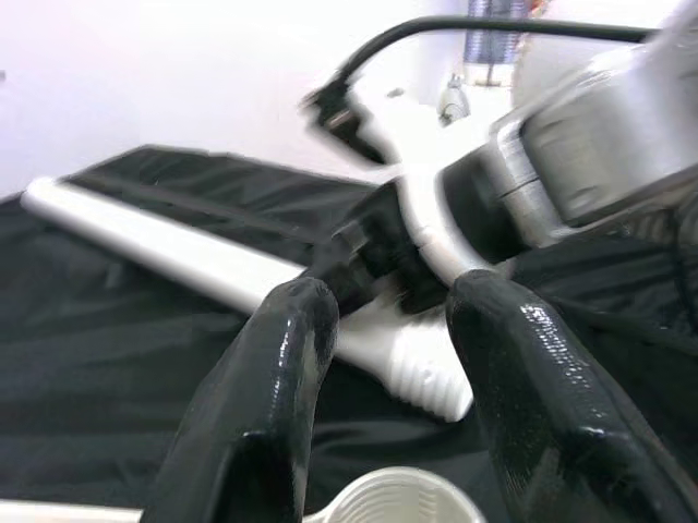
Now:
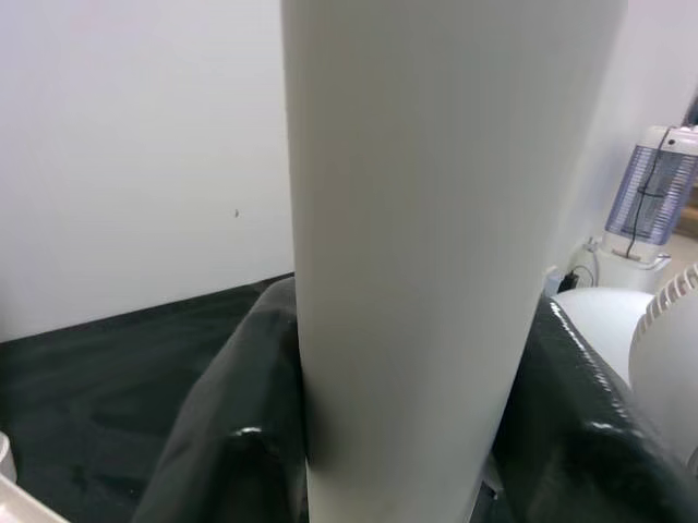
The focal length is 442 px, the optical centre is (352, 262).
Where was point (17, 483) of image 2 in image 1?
out of view
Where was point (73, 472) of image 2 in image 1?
out of view
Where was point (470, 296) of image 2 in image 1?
out of view
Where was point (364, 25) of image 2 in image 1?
out of view
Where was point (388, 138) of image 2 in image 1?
out of view
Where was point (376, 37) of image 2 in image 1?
out of view
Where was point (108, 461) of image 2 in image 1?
out of view
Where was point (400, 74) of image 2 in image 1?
out of view
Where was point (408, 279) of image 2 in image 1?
out of view
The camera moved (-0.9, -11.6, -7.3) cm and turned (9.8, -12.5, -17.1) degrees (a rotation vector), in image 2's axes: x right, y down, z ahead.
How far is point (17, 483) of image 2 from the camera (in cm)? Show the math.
In image 1: out of view, so can't triangulate
Estimated depth ≈ 36.1 cm
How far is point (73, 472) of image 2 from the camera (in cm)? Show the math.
In image 1: out of view, so can't triangulate
Estimated depth ≈ 37.7 cm
